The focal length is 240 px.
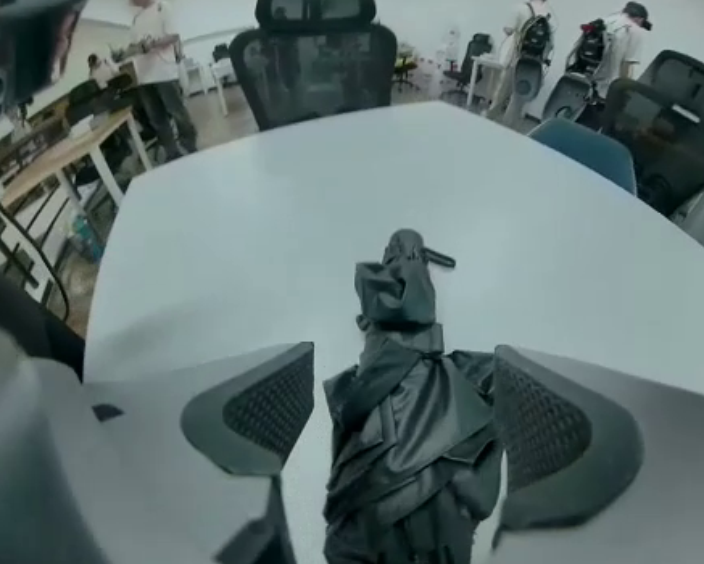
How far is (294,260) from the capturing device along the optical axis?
315 millimetres

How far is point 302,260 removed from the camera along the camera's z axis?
12.35 inches

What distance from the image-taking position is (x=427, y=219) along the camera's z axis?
0.334 metres

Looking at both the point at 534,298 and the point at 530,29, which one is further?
the point at 530,29

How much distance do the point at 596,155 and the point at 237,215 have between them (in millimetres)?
887

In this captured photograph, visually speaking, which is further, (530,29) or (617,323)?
(530,29)

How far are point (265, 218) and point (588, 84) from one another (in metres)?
2.010

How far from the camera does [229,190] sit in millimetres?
427

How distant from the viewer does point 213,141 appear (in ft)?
8.561

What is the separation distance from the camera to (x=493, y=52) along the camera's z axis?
2153 millimetres

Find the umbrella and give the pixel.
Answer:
[406,455]

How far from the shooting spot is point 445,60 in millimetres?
2648

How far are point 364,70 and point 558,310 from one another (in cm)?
80.3

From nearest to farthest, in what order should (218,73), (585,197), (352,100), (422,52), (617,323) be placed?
1. (617,323)
2. (585,197)
3. (352,100)
4. (218,73)
5. (422,52)

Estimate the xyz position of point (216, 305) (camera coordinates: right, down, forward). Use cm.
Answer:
(-16.2, 3.1, 28.8)

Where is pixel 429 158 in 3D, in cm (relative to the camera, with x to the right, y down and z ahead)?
(15.4, -25.3, 43.9)

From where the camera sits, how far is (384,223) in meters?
0.337

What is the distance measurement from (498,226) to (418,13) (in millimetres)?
5219
